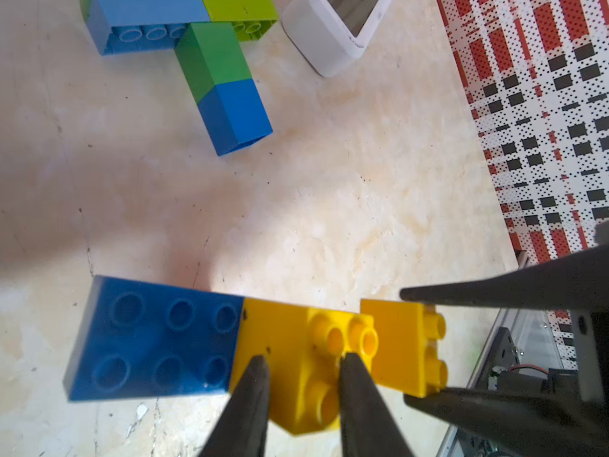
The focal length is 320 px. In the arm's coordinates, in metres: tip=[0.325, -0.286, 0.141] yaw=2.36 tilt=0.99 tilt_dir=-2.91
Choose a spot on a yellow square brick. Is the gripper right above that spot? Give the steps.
Yellow square brick: at (296, 354)
Going straight down, the gripper lands at: (302, 372)
Gap right in the picture ~ -0.004 m
Gap up in the picture ~ 0.006 m
Picture right, in the arm's axes = (cos(yaw), sin(yaw)) = (cos(2.36), sin(2.36)) = (-0.710, 0.704)
Picture up, in the arm's axes = (-sin(yaw), cos(yaw)) = (-0.704, -0.710)
Move = gap right * picture right + gap up * picture up = -0.004 * (-0.710, 0.704) + 0.006 * (-0.704, -0.710) = (-0.001, -0.007) m
Goal = tip + move = (0.325, -0.286) + (-0.001, -0.007) = (0.324, -0.293) m
Length of the move = sqrt((-0.001)**2 + (-0.007)**2) = 0.007 m
Lined up (within 0.02 m)? 0.007 < 0.02, so yes
